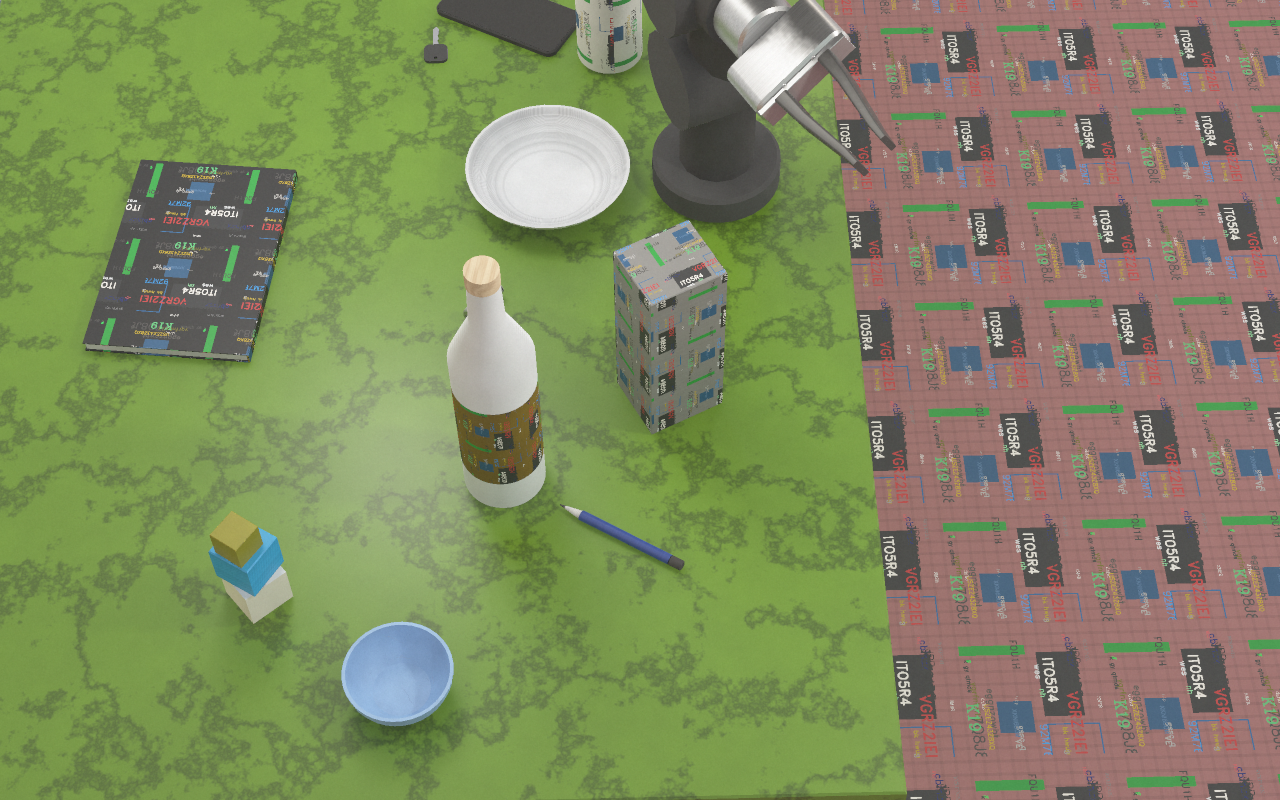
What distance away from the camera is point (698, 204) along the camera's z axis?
2.03 metres

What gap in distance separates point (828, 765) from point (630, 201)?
0.65m

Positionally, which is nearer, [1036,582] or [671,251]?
[671,251]

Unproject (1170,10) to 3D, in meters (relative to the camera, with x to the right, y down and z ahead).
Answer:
(0.889, -0.653, 3.381)

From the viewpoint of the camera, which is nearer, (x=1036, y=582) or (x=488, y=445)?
(x=488, y=445)

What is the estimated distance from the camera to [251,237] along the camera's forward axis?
2.03m

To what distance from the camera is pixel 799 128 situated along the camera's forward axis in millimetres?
2126

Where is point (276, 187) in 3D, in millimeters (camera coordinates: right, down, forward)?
(-373, -218, 2069)

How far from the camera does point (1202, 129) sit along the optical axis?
322.5 cm

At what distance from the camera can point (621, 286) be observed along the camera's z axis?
5.891 feet

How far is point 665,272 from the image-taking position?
1761 millimetres

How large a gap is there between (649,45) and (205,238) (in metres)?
0.49

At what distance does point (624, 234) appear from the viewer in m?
2.04

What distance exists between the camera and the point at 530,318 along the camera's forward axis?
6.507 ft

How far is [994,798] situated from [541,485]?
98.3 centimetres

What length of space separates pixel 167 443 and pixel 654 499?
18.25 inches

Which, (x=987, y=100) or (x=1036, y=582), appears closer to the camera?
(x=1036, y=582)
